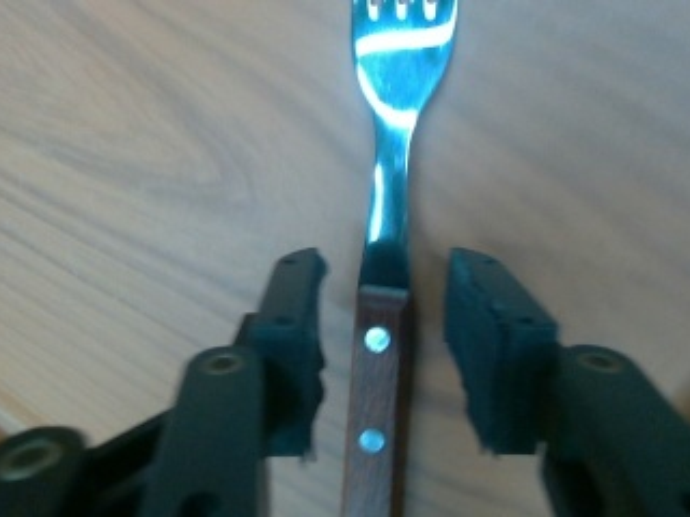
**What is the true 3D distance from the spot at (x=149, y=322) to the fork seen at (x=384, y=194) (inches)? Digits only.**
3.1

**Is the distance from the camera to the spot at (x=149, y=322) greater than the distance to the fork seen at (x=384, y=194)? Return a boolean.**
True

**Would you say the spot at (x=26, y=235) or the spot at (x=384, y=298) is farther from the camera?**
spot at (x=26, y=235)

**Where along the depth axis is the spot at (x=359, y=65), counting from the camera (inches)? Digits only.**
4.3

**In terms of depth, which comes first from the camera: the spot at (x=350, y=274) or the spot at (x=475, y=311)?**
spot at (x=475, y=311)

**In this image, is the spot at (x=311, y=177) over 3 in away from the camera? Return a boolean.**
True

